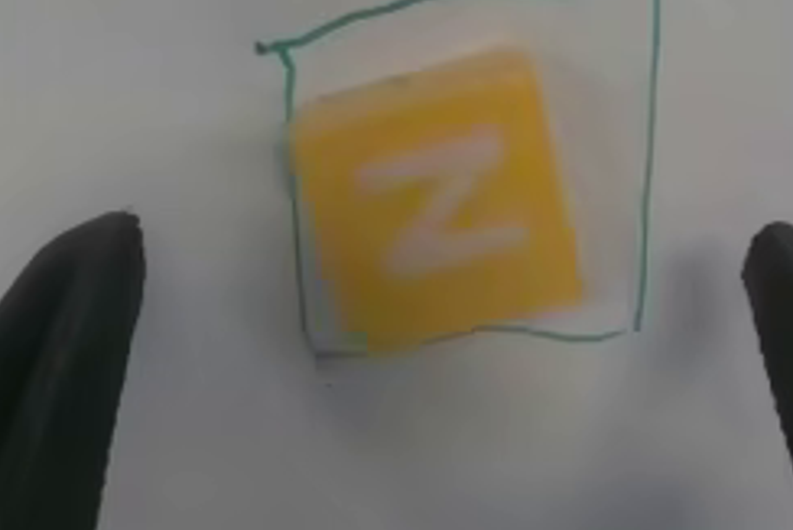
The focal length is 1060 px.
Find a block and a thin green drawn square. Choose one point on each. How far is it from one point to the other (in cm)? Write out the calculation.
Block: at (427, 180), depth ≈ 12.5 cm
Thin green drawn square: at (284, 47), depth ≈ 13.3 cm
Difference across the image ≈ 2.5 cm
Depth difference = 13.3 - 12.5 = 0.8 cm
Total distance = √(difference across the image² + depth difference²) = √(2.5² + 0.8²) = 2.6 cm
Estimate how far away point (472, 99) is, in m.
0.124
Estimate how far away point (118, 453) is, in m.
0.156
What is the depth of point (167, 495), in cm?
15.9
